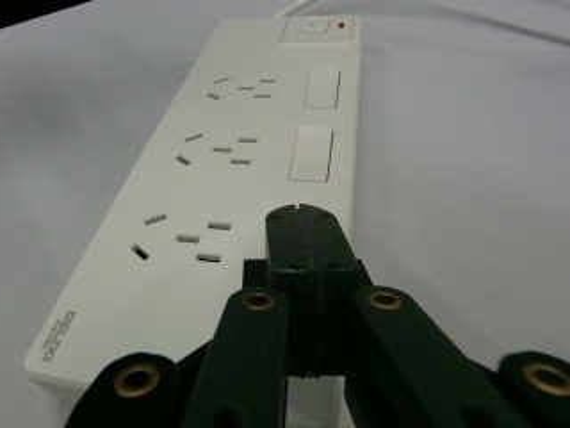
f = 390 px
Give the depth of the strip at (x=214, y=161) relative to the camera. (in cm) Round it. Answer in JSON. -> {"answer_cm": 15}
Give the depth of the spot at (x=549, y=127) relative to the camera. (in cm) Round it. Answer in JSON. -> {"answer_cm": 18}
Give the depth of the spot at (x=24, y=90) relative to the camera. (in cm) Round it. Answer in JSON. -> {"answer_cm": 25}
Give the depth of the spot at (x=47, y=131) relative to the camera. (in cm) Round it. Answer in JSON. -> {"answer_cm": 21}
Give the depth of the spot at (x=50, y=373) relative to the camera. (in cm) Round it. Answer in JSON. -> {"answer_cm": 10}
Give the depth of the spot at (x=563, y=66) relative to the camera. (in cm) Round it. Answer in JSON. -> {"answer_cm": 21}
